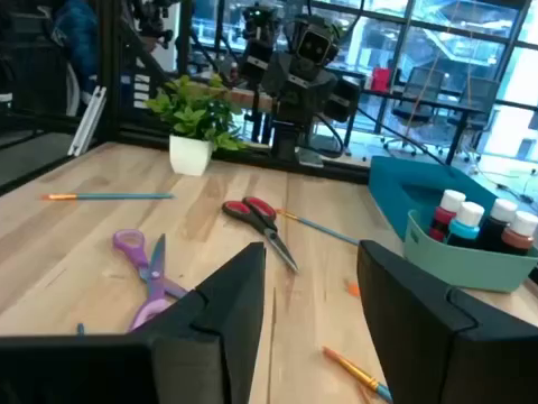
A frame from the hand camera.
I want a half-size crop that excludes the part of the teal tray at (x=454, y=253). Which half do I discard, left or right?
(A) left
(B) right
(B)
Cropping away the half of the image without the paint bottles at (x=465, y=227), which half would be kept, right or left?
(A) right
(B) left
(A)
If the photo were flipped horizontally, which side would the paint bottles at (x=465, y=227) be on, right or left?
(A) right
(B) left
(B)
